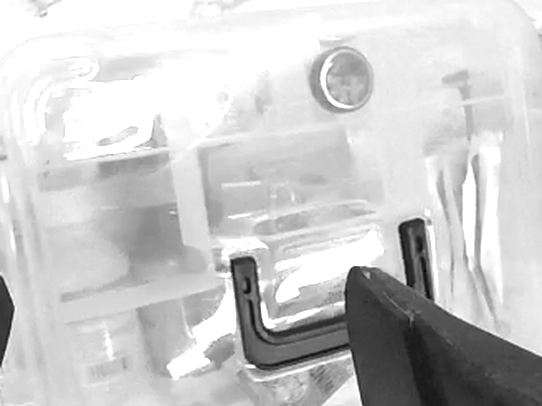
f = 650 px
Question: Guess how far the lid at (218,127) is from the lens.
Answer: 8.6 inches.

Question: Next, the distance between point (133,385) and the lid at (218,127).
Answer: 3.5 inches.

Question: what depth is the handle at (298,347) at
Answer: 8.9 inches.

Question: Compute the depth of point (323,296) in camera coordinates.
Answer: 9.1 inches.

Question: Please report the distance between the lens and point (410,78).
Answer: 9.9 inches.

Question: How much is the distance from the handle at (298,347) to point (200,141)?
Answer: 3.1 inches.

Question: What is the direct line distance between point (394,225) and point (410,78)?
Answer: 2.2 inches.

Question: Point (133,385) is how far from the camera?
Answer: 8.1 inches.

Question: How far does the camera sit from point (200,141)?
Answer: 8.4 inches.

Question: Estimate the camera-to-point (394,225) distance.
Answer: 9.7 inches.

